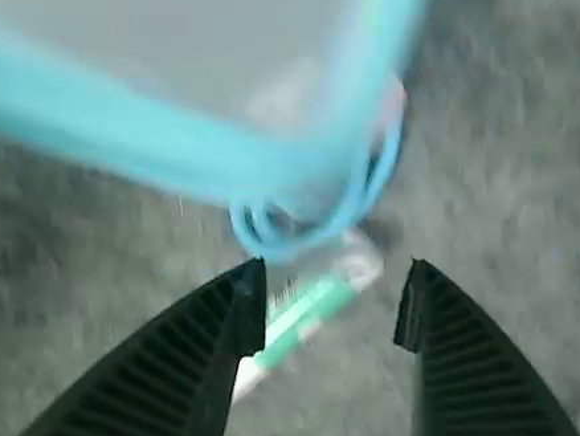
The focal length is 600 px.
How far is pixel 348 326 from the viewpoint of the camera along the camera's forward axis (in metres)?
0.24

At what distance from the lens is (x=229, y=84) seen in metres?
0.21

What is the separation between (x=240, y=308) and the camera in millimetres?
121

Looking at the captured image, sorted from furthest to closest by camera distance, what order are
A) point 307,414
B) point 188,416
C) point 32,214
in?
point 307,414
point 32,214
point 188,416

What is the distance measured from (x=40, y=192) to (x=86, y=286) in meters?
0.04

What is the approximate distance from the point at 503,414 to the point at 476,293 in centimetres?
15.3

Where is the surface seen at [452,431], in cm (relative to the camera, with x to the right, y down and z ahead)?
(2.3, 3.0, 8.5)

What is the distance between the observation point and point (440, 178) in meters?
0.22

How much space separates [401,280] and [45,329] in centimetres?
14.4

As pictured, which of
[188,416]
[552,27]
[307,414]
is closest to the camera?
[188,416]

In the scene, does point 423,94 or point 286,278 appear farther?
point 286,278

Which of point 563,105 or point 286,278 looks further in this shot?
point 286,278

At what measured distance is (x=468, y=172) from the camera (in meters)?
0.22

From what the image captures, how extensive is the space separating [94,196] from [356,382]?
12.9 cm

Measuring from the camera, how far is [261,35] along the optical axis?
201mm

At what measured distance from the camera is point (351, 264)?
22.0cm

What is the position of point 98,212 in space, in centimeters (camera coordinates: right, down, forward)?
(-7.2, -0.2, 22.8)

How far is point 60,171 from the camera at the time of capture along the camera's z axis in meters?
0.22

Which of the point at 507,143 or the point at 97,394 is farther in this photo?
the point at 507,143

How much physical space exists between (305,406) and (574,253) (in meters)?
0.13

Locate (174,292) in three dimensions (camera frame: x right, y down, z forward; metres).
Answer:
(-0.046, 0.029, 0.239)

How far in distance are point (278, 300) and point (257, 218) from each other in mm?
36

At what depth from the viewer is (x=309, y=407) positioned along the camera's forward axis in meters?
0.26
